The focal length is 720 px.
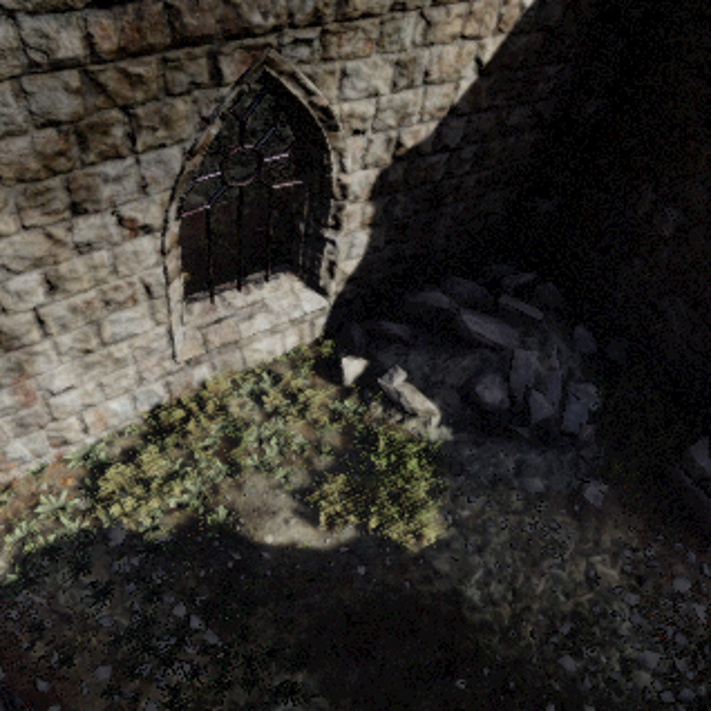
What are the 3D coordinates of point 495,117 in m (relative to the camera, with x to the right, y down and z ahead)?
(1.60, -2.58, 8.52)

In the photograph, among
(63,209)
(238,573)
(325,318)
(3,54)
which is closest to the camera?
(3,54)

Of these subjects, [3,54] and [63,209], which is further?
[63,209]

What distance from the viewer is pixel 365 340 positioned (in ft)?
31.3

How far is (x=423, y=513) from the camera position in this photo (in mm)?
7993

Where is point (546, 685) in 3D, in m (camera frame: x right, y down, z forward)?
(2.09, 3.60, 7.20)

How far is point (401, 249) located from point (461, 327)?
1.24 metres

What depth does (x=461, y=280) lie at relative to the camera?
32.3ft

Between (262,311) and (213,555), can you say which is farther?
(262,311)

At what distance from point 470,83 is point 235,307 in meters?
3.51

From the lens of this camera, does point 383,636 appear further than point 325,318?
No

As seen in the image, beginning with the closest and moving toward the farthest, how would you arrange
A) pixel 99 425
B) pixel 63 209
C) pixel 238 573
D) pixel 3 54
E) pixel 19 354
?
1. pixel 3 54
2. pixel 63 209
3. pixel 19 354
4. pixel 238 573
5. pixel 99 425

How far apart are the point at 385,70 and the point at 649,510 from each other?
5.87 meters

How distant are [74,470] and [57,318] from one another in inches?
82.8

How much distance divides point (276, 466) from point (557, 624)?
3770 millimetres

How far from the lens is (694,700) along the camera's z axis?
23.6ft

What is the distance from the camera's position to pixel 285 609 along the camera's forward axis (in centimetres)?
744

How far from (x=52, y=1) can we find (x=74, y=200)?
1539 mm

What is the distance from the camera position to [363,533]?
26.5 feet

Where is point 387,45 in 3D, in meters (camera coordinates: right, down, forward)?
(0.32, -2.68, 6.96)

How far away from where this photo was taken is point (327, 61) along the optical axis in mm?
6708

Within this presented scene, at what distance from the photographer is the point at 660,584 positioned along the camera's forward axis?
8067 mm

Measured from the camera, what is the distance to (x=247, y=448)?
28.2 ft
